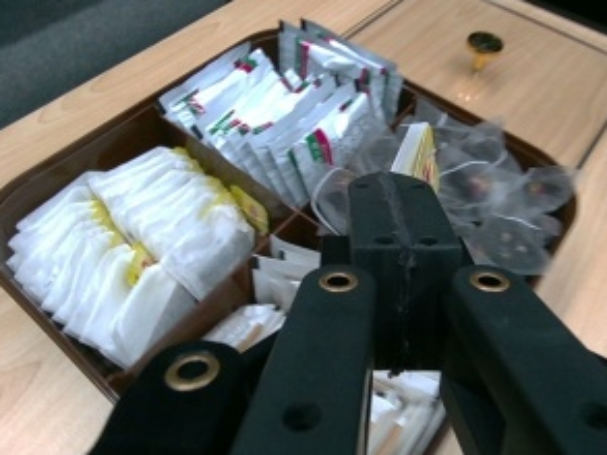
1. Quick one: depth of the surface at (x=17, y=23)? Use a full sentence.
From the lens, the surface at (x=17, y=23) is about 169.2 centimeters away.
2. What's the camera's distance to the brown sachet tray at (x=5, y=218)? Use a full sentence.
As far as I can tell, the brown sachet tray at (x=5, y=218) is 26.1 centimeters from the camera.
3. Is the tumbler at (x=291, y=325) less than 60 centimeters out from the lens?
This image doesn't seem to have a tumbler in it.
